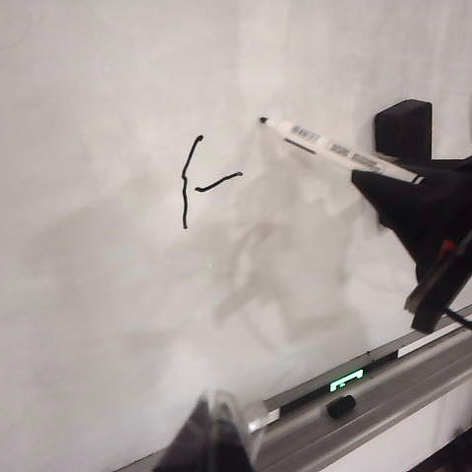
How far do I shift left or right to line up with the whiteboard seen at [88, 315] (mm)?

112 to the left

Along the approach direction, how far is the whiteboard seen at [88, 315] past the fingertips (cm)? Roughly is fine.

19

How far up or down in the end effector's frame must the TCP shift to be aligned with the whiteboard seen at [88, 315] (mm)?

127 down

